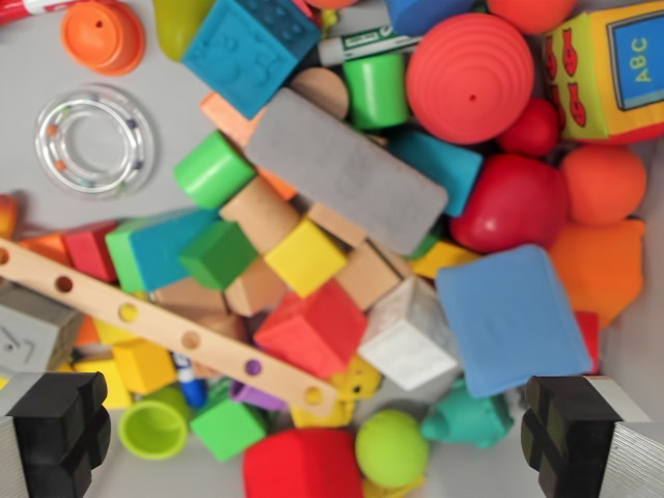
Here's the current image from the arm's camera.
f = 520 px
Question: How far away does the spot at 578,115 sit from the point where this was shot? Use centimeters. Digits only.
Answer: 34.8

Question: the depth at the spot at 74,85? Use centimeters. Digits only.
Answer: 39.7

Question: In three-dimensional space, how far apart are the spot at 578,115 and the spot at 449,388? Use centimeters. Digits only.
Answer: 25.1

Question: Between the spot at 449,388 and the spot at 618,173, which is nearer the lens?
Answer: spot at 618,173

